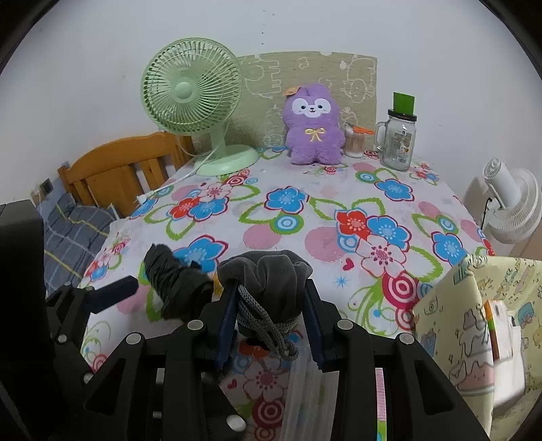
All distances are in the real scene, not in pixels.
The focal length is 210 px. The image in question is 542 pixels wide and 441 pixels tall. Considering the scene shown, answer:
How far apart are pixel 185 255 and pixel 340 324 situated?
24.4 centimetres

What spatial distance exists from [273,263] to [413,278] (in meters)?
0.197

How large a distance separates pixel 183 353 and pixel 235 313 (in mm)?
44

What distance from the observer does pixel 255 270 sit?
0.368 feet

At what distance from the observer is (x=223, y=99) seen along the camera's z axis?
33.3 centimetres

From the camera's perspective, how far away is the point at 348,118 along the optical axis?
489mm

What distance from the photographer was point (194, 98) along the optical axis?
31.2 centimetres

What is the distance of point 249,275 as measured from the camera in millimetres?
109

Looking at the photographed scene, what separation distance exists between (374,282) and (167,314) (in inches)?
8.46

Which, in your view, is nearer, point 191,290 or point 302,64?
point 191,290

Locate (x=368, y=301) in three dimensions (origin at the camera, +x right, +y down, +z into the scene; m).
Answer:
(0.104, 0.072, 0.195)

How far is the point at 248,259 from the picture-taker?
4.55 inches

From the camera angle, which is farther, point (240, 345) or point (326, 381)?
point (240, 345)

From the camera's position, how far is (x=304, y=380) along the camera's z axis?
0.145 metres

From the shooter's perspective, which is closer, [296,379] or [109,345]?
[296,379]

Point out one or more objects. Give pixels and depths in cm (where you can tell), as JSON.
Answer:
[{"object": "purple plush toy", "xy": [313, 127], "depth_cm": 41.3}, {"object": "patterned beige board", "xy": [305, 85], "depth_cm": 44.9}, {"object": "glass jar", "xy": [400, 136]}, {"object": "green desk fan", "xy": [193, 98], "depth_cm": 31.3}, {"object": "dark grey drawstring pouch", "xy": [268, 282], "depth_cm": 10.9}, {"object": "white fan", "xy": [512, 204]}]

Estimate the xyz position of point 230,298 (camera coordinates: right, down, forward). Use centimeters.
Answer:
(-1.9, 3.2, 9.8)

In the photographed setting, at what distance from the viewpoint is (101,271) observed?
0.854ft
